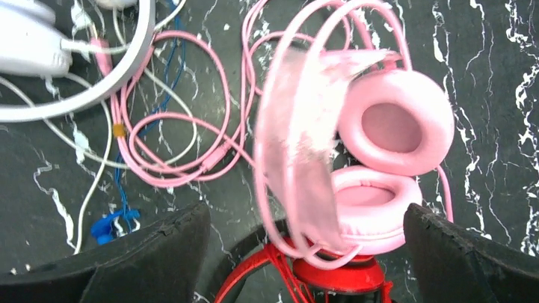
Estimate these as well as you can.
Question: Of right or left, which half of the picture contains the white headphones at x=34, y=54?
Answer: left

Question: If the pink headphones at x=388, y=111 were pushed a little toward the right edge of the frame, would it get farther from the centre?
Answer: yes

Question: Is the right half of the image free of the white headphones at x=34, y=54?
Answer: yes

